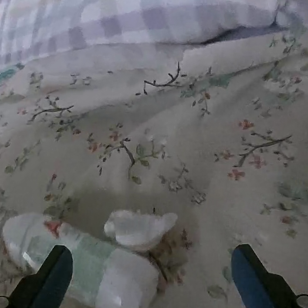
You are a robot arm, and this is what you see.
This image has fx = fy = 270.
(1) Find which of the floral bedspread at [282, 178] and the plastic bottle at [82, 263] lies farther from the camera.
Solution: The floral bedspread is deeper.
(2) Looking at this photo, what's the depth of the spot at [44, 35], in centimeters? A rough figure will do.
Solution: Depth: 24 centimeters.
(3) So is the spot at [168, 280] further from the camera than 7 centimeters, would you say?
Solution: Yes
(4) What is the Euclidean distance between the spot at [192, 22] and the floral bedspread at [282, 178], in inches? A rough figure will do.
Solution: About 5 inches, straight-line.
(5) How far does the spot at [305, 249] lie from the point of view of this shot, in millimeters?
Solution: It's 137 millimeters away.
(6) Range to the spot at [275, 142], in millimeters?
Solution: 182 millimeters from the camera.
